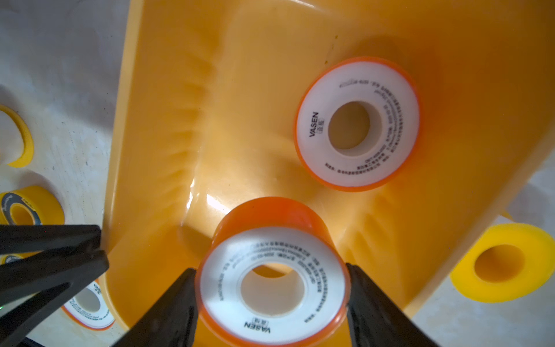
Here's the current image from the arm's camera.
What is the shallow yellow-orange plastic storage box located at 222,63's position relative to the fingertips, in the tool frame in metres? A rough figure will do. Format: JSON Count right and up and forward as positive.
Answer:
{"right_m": -0.04, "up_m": 0.09, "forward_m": 0.09}
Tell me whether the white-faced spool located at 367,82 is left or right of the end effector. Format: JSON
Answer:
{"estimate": "right"}
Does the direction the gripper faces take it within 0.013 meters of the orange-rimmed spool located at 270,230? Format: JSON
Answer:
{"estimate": false}
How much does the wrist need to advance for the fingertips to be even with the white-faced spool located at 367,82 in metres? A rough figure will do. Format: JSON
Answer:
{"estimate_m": 0.06}
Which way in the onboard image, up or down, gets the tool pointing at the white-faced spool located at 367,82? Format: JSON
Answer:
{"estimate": "up"}
